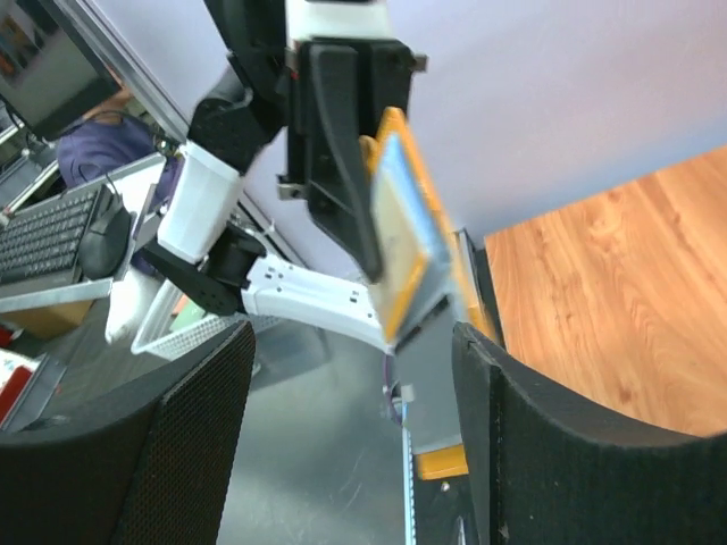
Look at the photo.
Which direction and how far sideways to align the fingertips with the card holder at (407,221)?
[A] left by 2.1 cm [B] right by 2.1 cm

[B]

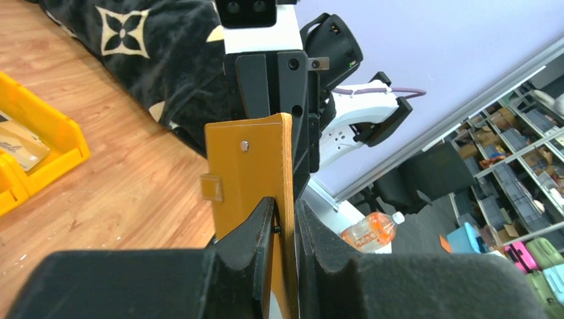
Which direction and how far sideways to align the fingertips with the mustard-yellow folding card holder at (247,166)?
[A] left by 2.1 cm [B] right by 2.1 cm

[A]

